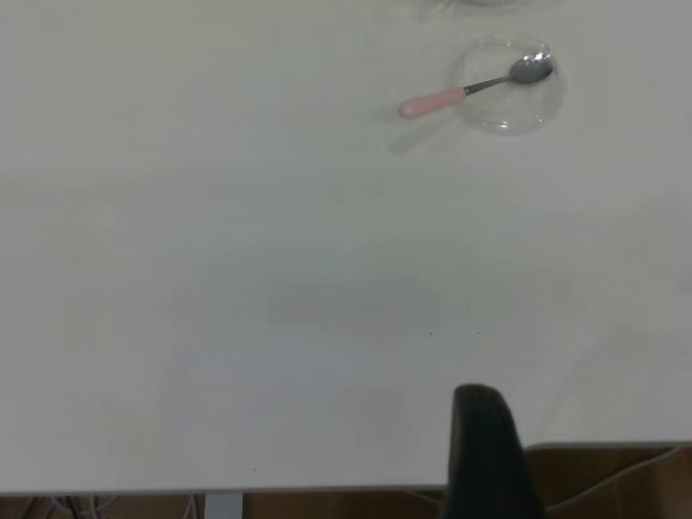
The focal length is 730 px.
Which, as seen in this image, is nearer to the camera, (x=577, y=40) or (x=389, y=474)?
(x=389, y=474)

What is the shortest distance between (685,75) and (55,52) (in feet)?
1.622

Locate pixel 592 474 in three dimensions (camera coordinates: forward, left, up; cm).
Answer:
(111.8, -37.5, -32.8)

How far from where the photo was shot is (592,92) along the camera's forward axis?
0.568 meters

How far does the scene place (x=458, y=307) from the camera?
491 mm

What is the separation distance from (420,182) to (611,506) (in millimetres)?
785

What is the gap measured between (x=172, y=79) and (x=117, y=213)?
0.123 metres

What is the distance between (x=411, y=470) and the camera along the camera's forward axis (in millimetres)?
447

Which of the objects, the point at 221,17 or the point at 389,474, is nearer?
the point at 389,474

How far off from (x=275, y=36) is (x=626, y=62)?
0.915ft

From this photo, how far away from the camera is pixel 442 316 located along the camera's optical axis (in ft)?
1.604

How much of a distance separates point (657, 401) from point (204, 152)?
0.356 m

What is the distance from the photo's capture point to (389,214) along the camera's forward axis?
523mm

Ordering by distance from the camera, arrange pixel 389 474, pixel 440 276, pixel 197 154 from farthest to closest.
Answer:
pixel 197 154, pixel 440 276, pixel 389 474

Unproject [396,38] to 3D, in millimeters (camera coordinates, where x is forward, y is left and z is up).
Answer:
(596, -41, 178)

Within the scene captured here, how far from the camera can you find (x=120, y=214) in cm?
52.5

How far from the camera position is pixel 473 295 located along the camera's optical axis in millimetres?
495

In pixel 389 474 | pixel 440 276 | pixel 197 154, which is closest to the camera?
pixel 389 474

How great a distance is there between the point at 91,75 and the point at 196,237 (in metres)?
0.170

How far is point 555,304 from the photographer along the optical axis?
1.615 ft

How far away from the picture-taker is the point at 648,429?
0.456 m

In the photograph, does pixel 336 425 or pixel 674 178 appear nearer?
pixel 336 425

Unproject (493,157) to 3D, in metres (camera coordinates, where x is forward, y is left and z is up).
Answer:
(0.544, -0.109, 0.076)
